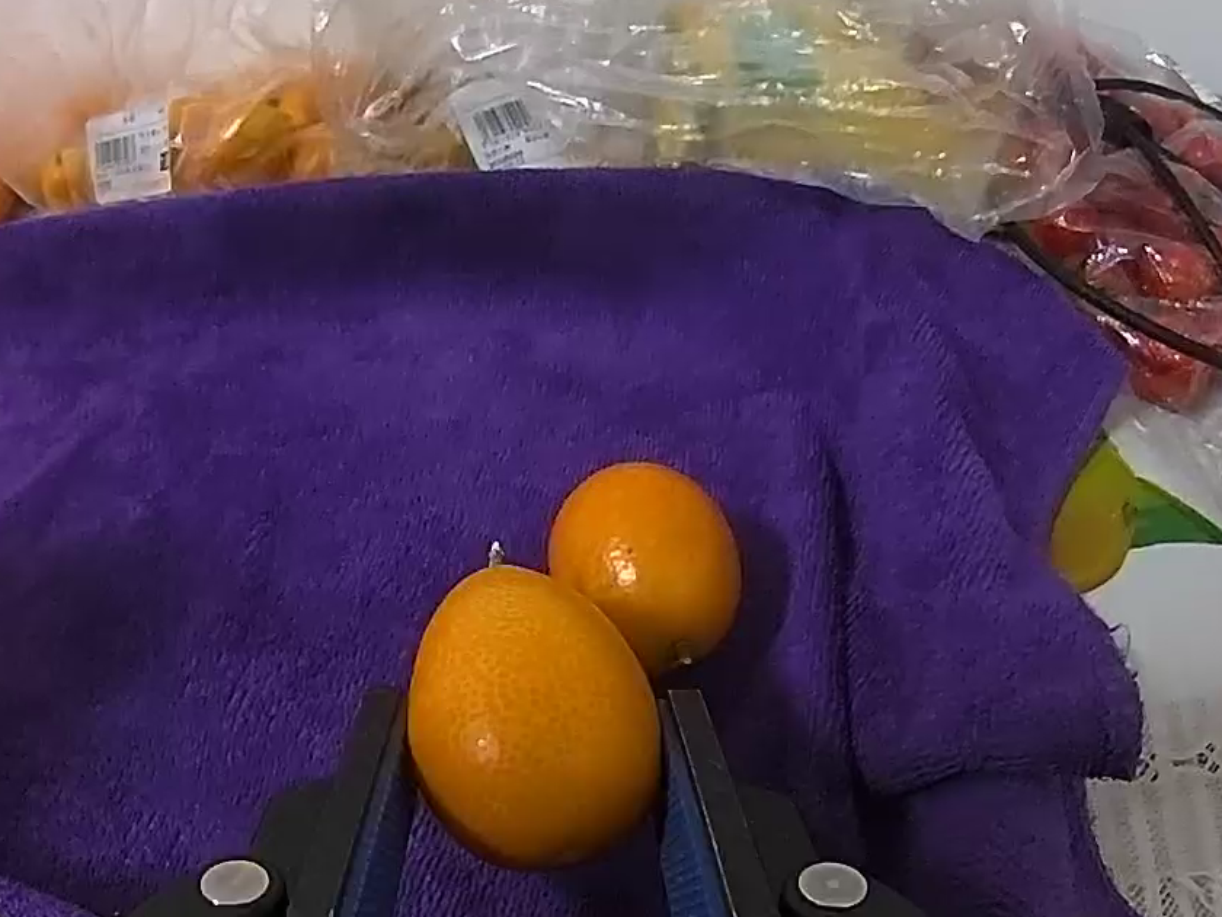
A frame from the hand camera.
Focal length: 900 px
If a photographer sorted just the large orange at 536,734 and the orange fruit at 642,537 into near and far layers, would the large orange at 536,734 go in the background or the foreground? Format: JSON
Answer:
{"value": "the foreground"}
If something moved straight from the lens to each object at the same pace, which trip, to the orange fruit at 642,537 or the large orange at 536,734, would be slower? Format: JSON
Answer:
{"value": "the orange fruit"}
